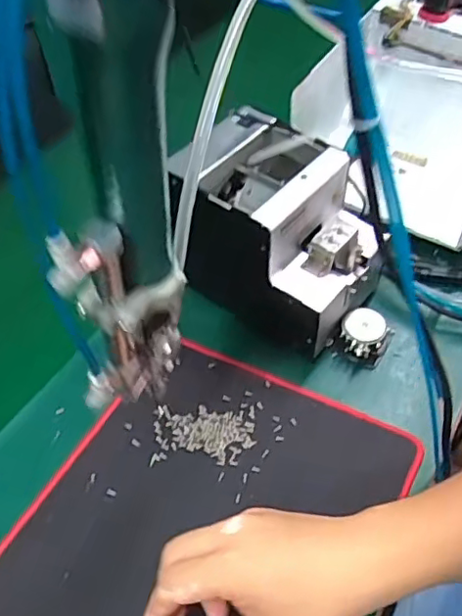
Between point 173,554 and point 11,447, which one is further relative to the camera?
point 11,447

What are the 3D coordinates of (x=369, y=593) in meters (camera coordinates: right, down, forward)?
(0.083, 0.172, 0.342)

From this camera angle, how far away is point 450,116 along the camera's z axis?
71.7 centimetres

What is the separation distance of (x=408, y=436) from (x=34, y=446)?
12.63 inches

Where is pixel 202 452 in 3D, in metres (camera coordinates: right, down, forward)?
(-0.023, 0.124, 0.509)

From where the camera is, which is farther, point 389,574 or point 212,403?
point 212,403

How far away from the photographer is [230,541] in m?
0.36

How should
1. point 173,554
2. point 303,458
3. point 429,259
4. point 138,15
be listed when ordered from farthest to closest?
point 429,259, point 303,458, point 173,554, point 138,15

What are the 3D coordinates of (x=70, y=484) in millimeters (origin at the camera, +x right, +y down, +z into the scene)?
(-126, 143, 493)

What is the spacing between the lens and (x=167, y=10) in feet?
0.70

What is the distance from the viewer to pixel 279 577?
0.35 metres

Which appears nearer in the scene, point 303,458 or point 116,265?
point 116,265

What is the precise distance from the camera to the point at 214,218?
1.590ft

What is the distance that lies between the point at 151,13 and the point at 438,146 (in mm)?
625

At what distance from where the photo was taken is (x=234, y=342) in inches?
22.85

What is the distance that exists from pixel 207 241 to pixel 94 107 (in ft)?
0.88

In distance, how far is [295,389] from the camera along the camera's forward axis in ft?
1.79

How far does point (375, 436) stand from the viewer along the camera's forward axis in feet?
1.67

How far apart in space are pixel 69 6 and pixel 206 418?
0.38 meters

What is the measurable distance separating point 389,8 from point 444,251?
294 mm

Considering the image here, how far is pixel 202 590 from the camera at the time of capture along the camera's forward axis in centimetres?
34.9

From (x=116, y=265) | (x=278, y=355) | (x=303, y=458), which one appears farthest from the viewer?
(x=278, y=355)

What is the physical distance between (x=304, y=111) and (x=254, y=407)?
0.44 meters
